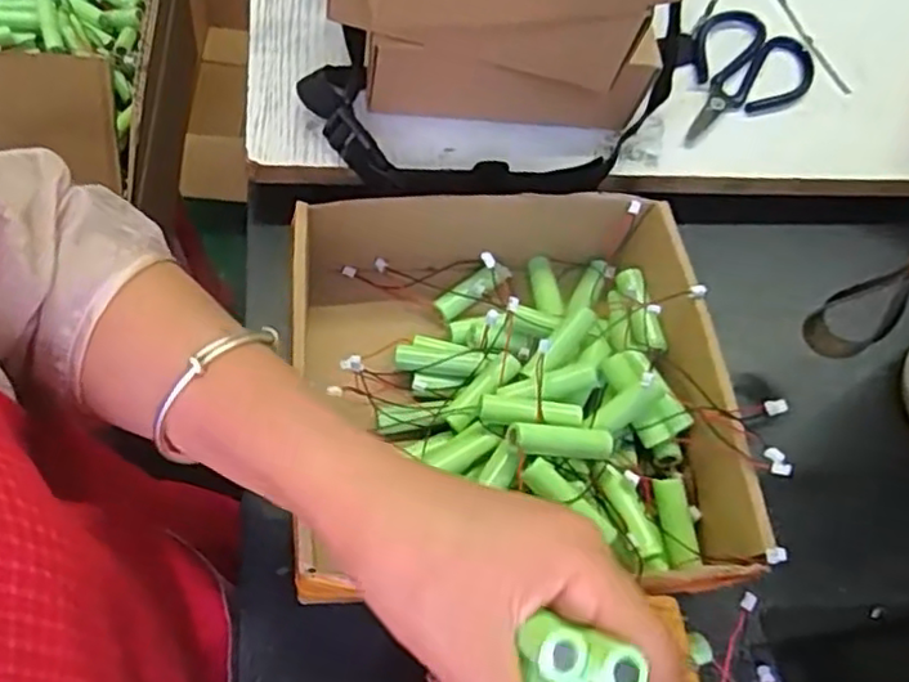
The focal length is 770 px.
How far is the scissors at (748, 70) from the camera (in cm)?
49.5
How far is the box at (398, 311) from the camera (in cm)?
39.3
